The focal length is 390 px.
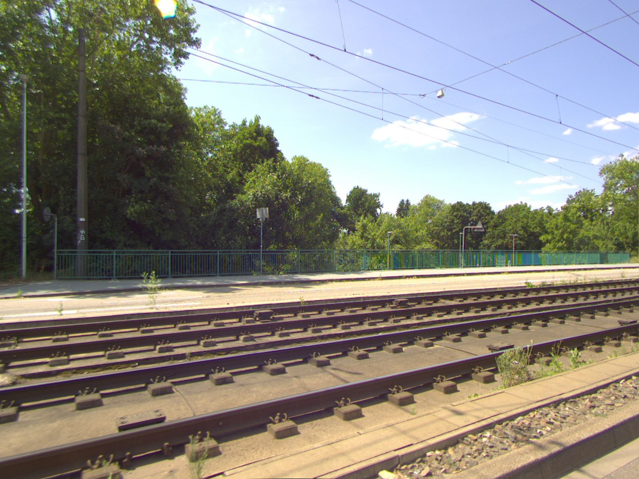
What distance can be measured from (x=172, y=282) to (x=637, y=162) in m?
62.4

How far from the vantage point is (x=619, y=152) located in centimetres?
5822

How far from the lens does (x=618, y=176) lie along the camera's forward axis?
2187 inches

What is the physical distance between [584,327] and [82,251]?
18141mm

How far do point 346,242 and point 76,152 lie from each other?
142ft

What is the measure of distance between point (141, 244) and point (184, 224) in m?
3.00

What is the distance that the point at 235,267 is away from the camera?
22.4 m

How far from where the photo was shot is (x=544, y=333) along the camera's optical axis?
7037mm

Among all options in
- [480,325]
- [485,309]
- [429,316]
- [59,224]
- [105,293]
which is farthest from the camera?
[59,224]

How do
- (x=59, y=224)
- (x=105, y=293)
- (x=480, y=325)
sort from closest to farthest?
1. (x=480, y=325)
2. (x=105, y=293)
3. (x=59, y=224)

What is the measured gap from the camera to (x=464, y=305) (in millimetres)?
9805

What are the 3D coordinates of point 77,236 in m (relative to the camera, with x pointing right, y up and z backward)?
(-11.54, 0.12, -18.16)

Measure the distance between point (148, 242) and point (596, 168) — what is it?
61807 mm

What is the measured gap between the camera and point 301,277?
18498 mm

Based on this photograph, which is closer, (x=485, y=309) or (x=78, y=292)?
(x=485, y=309)

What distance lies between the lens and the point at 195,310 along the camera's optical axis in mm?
8362

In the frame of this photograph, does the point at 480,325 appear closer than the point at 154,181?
Yes

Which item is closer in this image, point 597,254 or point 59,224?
point 59,224

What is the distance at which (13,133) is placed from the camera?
63.1ft

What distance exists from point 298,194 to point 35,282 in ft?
44.7

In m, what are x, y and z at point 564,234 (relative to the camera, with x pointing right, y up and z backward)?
(27.31, 0.51, -45.56)

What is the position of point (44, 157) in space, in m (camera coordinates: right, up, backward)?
(-16.30, 4.66, -22.54)

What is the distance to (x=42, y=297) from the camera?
452 inches
